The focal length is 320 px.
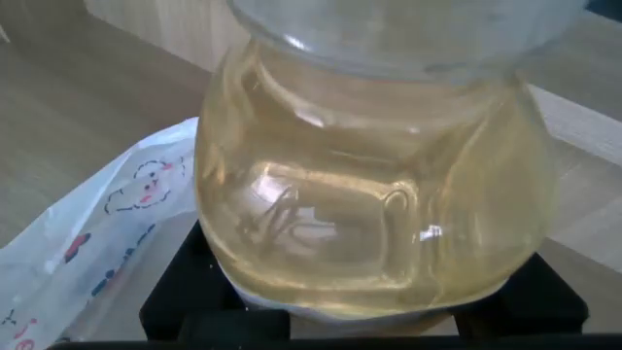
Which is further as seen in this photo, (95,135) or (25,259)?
(95,135)

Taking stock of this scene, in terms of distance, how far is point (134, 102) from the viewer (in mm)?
462

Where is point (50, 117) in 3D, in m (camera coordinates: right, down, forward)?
(-0.349, -0.075, 0.426)

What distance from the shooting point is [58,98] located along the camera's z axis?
0.447 m

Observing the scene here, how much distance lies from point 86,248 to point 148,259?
0.065m

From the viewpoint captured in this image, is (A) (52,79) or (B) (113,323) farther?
(A) (52,79)

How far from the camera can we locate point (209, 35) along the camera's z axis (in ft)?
1.543

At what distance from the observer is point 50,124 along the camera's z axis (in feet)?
1.372

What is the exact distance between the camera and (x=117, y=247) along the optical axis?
0.303 meters

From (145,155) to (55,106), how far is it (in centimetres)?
24.8

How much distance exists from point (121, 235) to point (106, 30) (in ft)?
1.415

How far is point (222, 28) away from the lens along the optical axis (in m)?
0.452

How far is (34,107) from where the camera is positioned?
0.432 meters

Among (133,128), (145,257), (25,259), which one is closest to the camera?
(25,259)

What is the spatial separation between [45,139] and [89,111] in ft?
0.215

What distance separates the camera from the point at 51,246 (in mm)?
264

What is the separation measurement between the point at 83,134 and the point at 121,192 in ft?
0.600

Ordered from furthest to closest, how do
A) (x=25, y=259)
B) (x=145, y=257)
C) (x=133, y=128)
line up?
(x=133, y=128) → (x=145, y=257) → (x=25, y=259)

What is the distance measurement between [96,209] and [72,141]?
7.30 inches

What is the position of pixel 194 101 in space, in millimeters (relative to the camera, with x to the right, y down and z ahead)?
(-172, -108, 481)

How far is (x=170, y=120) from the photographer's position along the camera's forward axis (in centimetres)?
45.2

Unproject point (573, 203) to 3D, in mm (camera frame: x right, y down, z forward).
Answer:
(330, 39, 389)

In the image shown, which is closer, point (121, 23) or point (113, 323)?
point (113, 323)
